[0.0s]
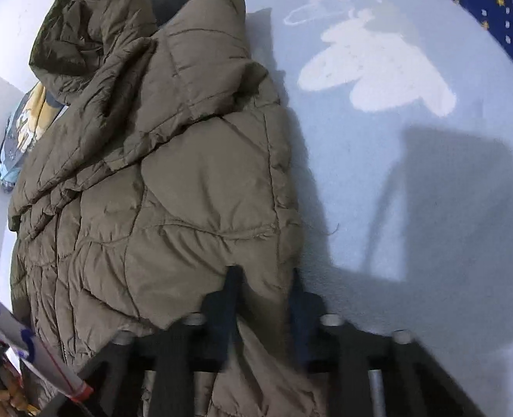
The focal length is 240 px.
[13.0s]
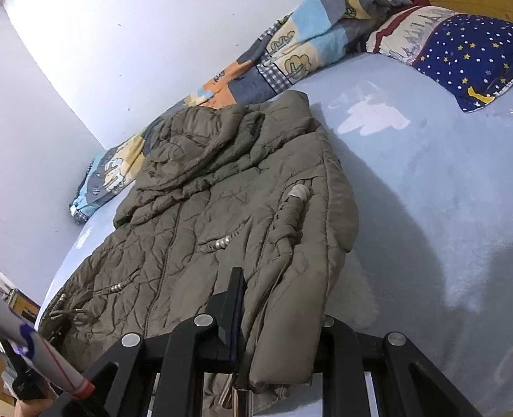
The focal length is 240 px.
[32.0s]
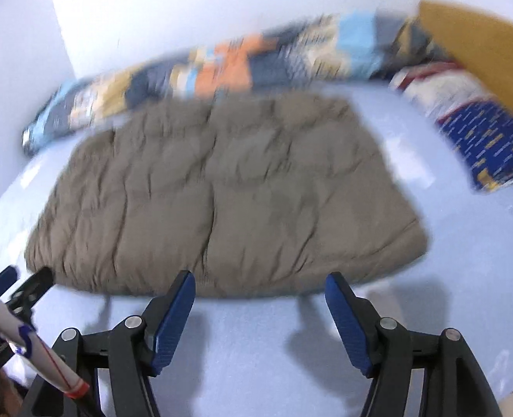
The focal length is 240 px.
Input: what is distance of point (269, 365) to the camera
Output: 7.6 inches
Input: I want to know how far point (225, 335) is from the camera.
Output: 8.6 inches
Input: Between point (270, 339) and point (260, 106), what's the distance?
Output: 11.3 inches
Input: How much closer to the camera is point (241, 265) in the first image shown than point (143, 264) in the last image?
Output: 3.3 inches
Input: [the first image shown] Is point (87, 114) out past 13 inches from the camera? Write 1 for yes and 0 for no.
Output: 0
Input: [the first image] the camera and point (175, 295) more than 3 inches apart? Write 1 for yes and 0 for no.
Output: 1
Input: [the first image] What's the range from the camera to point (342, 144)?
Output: 5.7 inches
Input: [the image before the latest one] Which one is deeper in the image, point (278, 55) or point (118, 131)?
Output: point (118, 131)
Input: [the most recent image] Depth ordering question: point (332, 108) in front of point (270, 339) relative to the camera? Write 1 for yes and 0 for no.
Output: 0
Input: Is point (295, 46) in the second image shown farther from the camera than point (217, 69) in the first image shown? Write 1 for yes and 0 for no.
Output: 1
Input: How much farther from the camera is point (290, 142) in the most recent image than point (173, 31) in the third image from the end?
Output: 3.9 inches
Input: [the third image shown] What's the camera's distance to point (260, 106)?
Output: 12.2 inches
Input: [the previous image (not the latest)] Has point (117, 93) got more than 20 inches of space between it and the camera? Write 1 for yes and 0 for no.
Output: 1
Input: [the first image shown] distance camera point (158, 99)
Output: 6.2 inches
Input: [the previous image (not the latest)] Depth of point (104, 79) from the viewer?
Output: 39.9 inches
